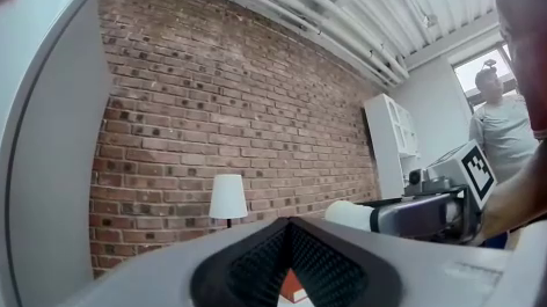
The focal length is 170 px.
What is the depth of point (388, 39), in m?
2.159
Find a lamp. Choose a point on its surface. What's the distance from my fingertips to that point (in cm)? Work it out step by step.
Where the fingertips would meet: pixel (293, 215), depth ≈ 11.0 cm
Lamp: pixel (227, 195), depth ≈ 65.2 cm
Ahead = object depth − fingertip depth = 65.2 − 11.0 = 54.2 cm
Right of the fingertips ≈ -21.7 cm
Down from the fingertips ≈ 18.5 cm
Distance = √(ahead² + right² + down²) = √(54.2² + (-21.7)² + 18.5²) = 61.2 cm
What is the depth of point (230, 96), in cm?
100.8
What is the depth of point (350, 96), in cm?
185.9
